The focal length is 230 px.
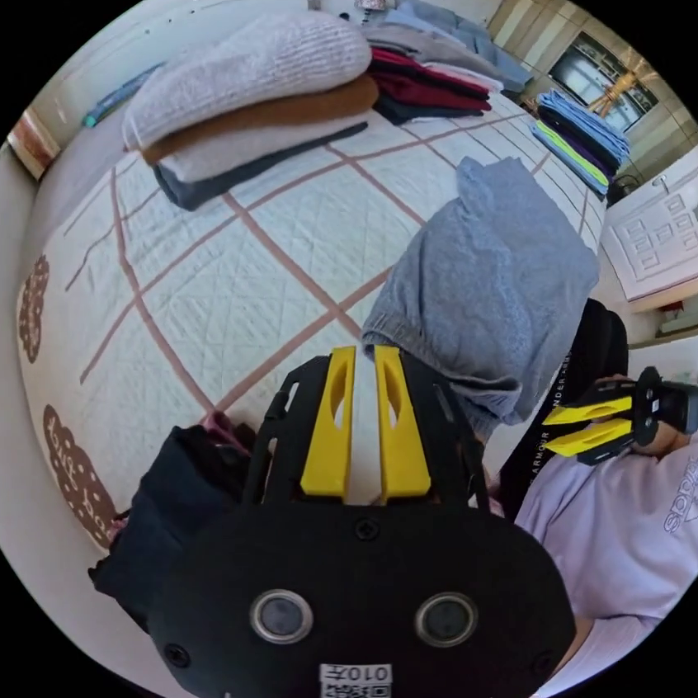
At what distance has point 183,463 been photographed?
0.469 feet

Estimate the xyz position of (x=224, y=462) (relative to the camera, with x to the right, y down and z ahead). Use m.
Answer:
(-0.116, 0.104, 0.180)

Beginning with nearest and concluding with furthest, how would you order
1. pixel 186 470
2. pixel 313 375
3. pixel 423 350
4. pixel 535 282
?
pixel 313 375 → pixel 186 470 → pixel 423 350 → pixel 535 282

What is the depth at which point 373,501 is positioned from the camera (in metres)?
0.248

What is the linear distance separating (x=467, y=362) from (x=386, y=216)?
245 mm

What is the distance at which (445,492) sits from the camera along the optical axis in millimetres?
57

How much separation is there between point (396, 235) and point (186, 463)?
1.215ft

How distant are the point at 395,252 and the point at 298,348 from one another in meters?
0.191

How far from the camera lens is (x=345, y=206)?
31.6 centimetres

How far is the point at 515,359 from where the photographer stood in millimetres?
288

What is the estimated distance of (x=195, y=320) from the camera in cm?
27.0

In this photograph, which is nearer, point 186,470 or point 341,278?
point 186,470

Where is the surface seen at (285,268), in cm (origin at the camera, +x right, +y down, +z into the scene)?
(-8.6, -10.8, 29.4)

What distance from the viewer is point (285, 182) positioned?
31.2 centimetres

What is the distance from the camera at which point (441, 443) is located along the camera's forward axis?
0.233 feet

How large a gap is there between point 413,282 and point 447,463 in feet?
0.814

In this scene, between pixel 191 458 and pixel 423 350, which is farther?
pixel 423 350

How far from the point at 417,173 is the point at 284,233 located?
0.898ft

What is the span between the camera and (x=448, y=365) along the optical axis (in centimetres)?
26.4

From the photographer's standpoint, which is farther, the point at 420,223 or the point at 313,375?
the point at 420,223

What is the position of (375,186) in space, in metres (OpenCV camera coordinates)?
(0.043, -0.269, 0.328)

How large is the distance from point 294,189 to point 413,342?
299mm

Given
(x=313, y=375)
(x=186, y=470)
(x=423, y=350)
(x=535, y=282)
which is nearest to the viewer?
(x=313, y=375)
